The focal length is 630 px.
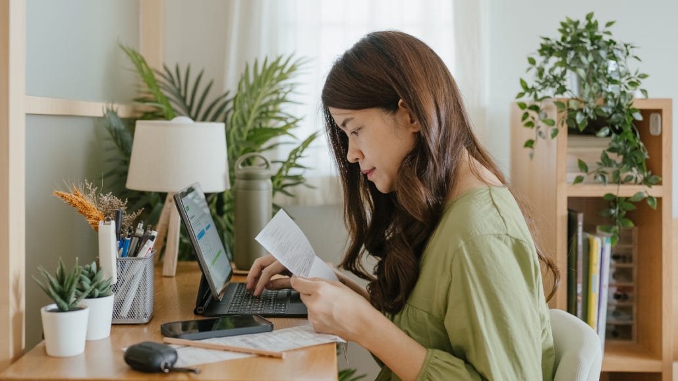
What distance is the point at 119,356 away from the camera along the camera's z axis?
1.16 m

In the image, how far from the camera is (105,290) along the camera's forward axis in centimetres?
124

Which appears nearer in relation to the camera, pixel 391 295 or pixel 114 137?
pixel 391 295

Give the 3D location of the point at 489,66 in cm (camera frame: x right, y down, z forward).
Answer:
(60, -49, 253)

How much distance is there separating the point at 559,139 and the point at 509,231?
39.5 inches

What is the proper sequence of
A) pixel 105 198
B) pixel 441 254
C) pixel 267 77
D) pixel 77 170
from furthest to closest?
pixel 267 77 > pixel 77 170 > pixel 105 198 > pixel 441 254

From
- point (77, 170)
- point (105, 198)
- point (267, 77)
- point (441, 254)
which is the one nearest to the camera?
point (441, 254)

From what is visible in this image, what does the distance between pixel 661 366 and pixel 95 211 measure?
1781 millimetres

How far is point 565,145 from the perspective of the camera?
2.05 meters

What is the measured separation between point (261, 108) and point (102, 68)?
1.88ft

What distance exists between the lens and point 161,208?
7.20ft

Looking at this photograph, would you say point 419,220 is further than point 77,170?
No

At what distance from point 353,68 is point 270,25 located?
1300mm

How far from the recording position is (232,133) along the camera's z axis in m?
2.27

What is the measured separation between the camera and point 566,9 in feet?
8.28

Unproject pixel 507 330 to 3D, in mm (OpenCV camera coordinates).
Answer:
(286, 239, 1097)

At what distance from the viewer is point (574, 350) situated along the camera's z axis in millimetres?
1204

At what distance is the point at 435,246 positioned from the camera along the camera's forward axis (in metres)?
1.20

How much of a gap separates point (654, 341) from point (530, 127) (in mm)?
797

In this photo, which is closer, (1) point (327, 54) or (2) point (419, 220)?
(2) point (419, 220)

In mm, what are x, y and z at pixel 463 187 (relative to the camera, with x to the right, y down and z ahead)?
(249, -7, 1277)

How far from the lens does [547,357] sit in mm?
1275

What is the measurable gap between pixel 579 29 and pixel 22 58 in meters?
1.66
